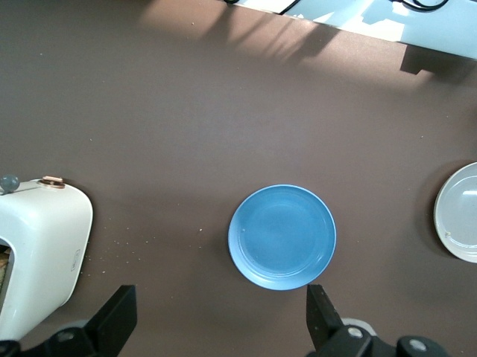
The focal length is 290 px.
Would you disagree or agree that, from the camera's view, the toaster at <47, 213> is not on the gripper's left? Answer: Disagree.
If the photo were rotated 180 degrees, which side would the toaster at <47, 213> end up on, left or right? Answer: Right.
